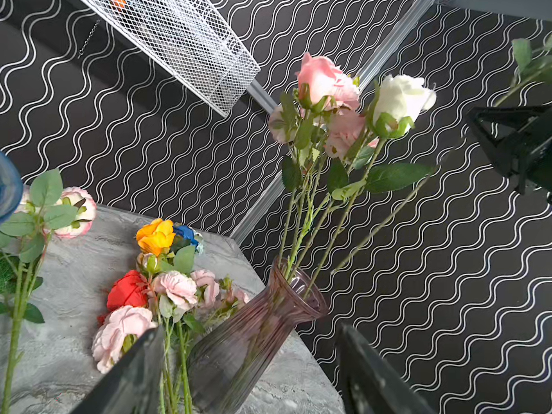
If a cover slid in from the right edge of the image, would the purple vase @ [230, 357] be hidden after or before the pale pink bloom @ [128, 320]? Answer in JSON.
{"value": "before"}
Which direction, right or left from the camera's perspective, does the pale pink bloom @ [128, 320] travel if someone pushes it directly toward the purple vase @ [230, 357]? Answer in JSON.
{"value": "right"}
